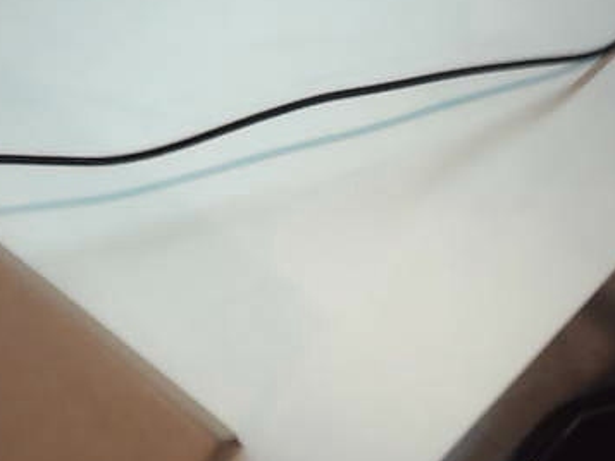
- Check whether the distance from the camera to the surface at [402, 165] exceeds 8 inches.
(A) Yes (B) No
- A
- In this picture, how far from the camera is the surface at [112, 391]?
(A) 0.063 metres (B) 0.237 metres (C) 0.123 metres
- B
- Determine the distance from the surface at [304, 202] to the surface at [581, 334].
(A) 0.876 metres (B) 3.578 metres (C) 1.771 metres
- A
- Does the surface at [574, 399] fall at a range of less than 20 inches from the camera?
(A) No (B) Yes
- A
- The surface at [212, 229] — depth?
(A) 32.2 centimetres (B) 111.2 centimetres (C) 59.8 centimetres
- A
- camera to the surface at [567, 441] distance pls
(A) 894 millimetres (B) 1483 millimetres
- A
